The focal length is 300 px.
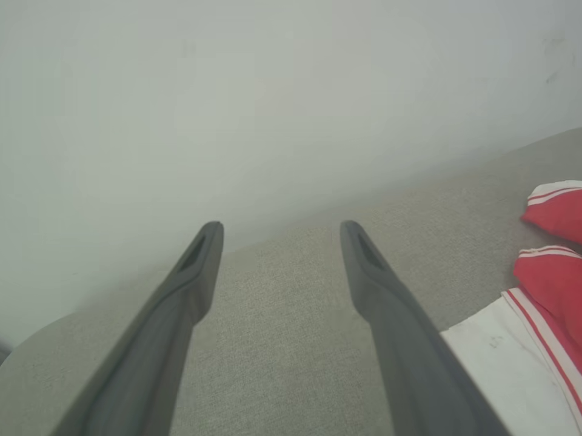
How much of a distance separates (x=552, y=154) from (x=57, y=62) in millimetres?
775

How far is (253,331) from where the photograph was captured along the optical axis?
33.2 cm

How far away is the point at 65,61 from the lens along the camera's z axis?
388mm

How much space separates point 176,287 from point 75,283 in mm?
688

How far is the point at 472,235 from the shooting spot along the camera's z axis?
0.37 m

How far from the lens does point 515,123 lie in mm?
679

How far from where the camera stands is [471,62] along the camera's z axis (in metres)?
0.56

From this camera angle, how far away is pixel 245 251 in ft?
1.47

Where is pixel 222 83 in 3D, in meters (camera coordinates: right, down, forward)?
(-0.108, -0.213, 0.462)

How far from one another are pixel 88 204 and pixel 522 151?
2.537ft

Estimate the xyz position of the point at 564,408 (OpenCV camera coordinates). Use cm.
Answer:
(21.5, 15.1, 22.3)

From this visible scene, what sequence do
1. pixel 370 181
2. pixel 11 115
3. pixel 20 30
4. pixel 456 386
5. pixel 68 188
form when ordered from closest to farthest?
1. pixel 456 386
2. pixel 20 30
3. pixel 11 115
4. pixel 68 188
5. pixel 370 181

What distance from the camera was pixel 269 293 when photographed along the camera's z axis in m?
0.37

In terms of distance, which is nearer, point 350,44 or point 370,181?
point 350,44

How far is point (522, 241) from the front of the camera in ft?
1.14

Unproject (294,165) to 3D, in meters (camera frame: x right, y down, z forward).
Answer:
(0.007, -0.104, 0.584)

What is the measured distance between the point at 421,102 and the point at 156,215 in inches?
22.19

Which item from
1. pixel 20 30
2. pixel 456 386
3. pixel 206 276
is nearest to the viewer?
pixel 456 386

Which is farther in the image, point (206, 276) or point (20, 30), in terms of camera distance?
point (20, 30)

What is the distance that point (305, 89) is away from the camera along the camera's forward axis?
503mm

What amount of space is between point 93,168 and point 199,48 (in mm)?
260

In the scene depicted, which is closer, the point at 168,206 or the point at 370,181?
the point at 168,206

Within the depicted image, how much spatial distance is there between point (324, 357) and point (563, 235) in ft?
0.95
